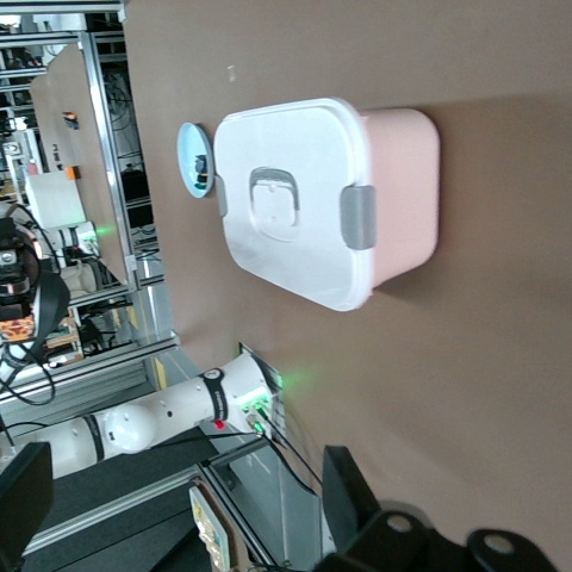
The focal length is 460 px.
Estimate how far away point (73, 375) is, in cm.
166.6
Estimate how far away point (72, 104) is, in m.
2.496
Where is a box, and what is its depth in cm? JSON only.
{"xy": [297, 203], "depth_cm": 55.9}
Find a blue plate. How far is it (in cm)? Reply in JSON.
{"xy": [193, 157], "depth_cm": 116.3}
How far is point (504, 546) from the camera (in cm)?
9.4
